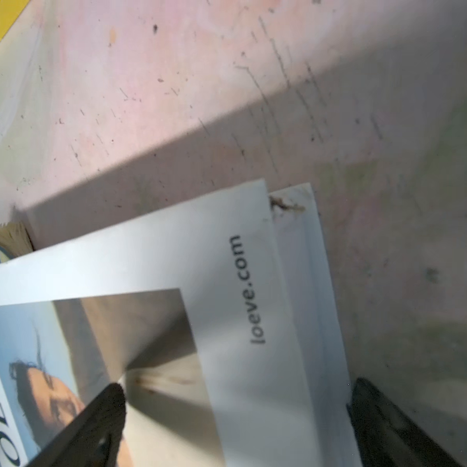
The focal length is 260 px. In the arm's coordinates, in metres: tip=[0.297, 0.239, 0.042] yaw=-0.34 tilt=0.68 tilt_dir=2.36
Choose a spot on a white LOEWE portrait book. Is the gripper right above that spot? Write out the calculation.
White LOEWE portrait book: at (182, 304)
Spot straight below the gripper: (231, 395)
Gap right in the image ≈ -0.003 m
Gap up in the image ≈ 0.038 m
Image right, in the arm's axes = (cos(yaw), sin(yaw)) = (cos(-0.34), sin(-0.34)) = (0.943, -0.333)
Image up, in the arm's axes = (-sin(yaw), cos(yaw)) = (0.333, 0.943)
Move = gap right × image right + gap up × image up = -0.003 × (0.943, -0.333) + 0.038 × (0.333, 0.943) = (0.010, 0.037) m
New position = tip + move = (0.297, 0.239) + (0.010, 0.037) = (0.307, 0.276) m
Length of the move = √(0.010² + 0.037²) = 0.038 m
Lined up (within 0.02 m)? 0.038 ≥ 0.02, so no
